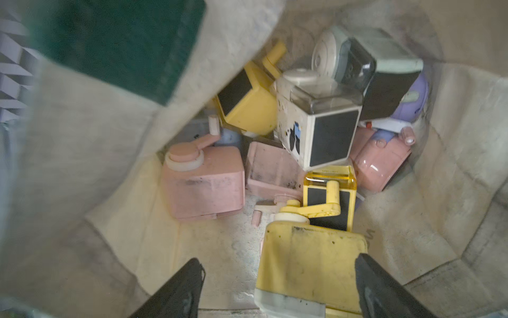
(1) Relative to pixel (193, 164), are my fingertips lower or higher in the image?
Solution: Lower
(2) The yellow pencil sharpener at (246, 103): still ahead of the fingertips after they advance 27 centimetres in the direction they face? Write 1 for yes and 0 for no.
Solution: 0
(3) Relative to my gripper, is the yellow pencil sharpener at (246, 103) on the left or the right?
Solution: Left
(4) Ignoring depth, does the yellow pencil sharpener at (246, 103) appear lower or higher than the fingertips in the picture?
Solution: Higher
